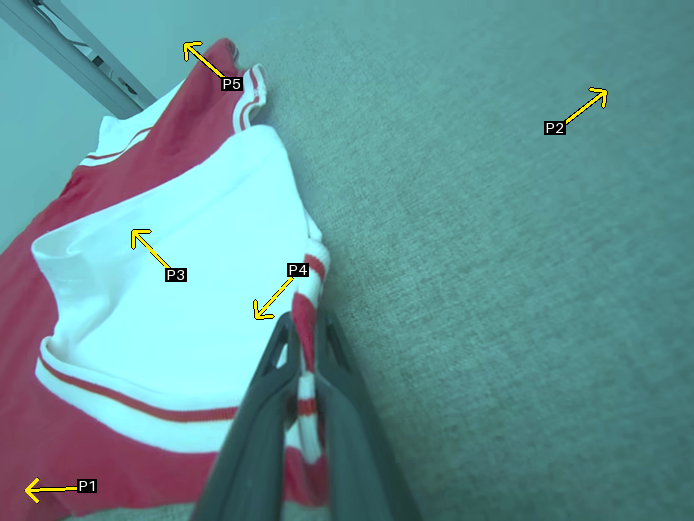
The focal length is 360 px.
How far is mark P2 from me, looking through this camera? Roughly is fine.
0.11 meters
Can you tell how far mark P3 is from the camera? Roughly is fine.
0.15 meters
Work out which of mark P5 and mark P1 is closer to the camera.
mark P1
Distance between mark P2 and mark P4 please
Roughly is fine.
0.12 meters
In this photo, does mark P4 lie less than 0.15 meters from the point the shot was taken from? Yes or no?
yes
